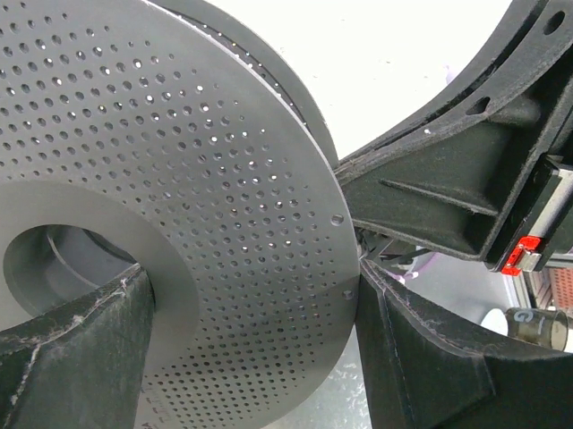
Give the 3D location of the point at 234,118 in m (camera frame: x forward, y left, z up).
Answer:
(0.102, 0.014, 0.025)

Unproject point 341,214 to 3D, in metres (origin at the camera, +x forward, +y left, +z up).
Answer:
(0.114, -0.016, 0.000)

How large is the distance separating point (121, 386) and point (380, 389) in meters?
0.072

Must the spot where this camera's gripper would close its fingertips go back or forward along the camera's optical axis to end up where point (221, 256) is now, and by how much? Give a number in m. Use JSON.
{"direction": "back", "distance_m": 0.029}

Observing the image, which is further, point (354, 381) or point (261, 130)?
point (354, 381)

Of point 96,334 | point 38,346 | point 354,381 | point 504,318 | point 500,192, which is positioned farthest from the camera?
point 504,318

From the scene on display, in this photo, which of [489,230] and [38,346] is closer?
[38,346]

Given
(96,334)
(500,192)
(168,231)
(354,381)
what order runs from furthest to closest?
(354,381) > (500,192) > (168,231) > (96,334)

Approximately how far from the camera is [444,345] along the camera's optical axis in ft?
0.232

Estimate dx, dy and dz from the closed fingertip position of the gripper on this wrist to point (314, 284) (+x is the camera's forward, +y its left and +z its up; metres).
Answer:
(-0.023, -0.020, -0.002)

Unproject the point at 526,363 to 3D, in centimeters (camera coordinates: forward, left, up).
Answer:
(4.8, -2.9, -1.8)

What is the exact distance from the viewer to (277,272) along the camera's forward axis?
123 mm

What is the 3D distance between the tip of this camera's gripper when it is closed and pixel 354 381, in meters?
0.427

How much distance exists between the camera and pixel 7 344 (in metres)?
0.069

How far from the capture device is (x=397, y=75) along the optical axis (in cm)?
57.4

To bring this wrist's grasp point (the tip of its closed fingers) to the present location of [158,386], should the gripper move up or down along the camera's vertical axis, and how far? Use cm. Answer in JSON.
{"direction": "down", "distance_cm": 4.6}

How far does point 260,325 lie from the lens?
13.3 cm

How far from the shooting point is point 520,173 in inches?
5.67

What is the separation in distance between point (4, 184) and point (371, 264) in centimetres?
11.6

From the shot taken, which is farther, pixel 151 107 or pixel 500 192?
pixel 500 192

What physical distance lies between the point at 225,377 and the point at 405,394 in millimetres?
78

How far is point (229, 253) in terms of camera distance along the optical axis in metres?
0.121

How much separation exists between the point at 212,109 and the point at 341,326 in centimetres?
8.3

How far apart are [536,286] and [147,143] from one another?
1.049 metres

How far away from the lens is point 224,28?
13.1cm

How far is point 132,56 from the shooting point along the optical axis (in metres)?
0.095
